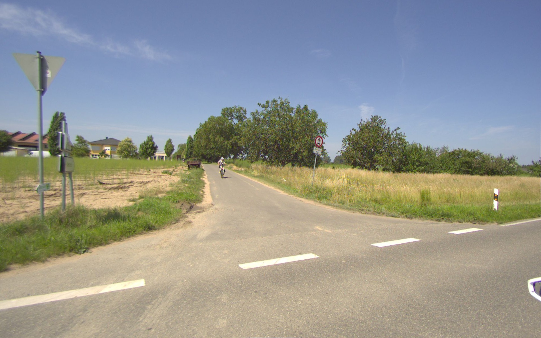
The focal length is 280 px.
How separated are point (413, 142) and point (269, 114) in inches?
801

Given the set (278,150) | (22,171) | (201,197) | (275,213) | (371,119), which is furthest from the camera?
(371,119)

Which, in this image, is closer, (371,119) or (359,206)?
(359,206)

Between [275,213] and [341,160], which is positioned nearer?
[275,213]

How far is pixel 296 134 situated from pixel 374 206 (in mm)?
22512

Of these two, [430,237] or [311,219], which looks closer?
[430,237]

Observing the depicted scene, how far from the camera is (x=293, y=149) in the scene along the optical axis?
97.0 feet

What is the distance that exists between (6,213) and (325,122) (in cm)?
2728

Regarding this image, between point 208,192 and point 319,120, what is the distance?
69.3 ft

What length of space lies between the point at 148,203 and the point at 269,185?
10168 millimetres

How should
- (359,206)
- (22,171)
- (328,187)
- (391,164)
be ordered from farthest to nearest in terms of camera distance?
(391,164) > (22,171) > (328,187) > (359,206)

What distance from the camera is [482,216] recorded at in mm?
9736

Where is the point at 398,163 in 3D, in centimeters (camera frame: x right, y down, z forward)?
(1712, -102, 3787)

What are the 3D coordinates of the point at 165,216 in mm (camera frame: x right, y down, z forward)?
(-2935, 1196, 7626)

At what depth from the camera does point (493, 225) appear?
8.36m

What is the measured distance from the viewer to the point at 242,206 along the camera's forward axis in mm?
10228

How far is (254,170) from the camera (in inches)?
1186

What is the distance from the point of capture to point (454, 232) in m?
7.23

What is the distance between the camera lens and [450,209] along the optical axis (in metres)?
10.3

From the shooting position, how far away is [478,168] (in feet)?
148

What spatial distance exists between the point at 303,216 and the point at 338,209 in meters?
2.32

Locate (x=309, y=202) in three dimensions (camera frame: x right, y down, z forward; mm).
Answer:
(1599, 1314, 11908)

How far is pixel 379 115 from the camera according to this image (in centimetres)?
3642
